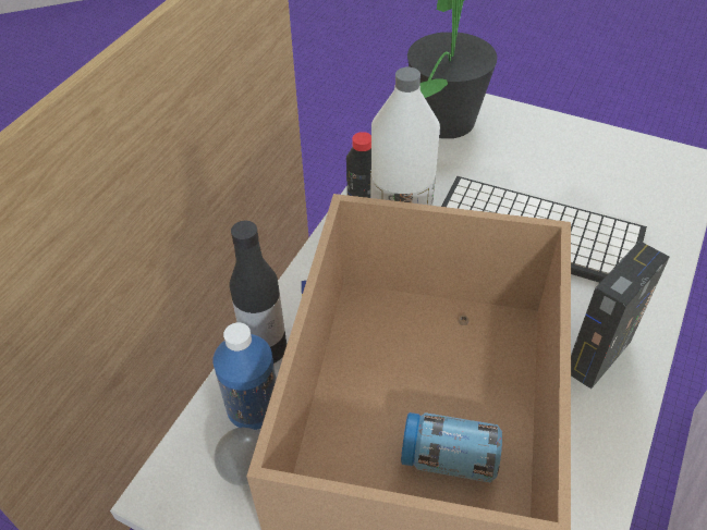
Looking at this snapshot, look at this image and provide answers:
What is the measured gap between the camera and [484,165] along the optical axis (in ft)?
4.085

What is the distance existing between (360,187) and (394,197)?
0.166 m

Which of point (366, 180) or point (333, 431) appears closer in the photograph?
point (333, 431)

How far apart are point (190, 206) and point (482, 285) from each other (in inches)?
24.08

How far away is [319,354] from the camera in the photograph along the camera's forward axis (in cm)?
95.0

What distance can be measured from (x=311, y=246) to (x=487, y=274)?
0.922 ft

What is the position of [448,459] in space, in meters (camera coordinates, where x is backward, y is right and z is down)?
(-0.832, 0.107, 0.220)

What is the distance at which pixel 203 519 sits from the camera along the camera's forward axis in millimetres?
844

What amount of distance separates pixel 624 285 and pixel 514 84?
1.916 meters

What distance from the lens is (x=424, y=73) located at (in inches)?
47.10

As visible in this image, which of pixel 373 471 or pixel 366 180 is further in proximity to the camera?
pixel 366 180

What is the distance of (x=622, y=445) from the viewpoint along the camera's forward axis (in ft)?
2.956

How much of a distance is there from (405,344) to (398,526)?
0.322 m

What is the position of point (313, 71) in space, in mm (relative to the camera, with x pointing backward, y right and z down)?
(-2699, -149, -714)

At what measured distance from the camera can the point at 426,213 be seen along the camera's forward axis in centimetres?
93.7

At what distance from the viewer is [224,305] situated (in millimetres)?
1635

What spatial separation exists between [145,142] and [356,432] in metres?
0.595

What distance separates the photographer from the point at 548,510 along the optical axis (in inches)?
28.55

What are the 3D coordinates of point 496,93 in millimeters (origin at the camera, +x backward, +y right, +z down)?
(-2588, 499, -603)

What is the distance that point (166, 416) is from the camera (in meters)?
1.552
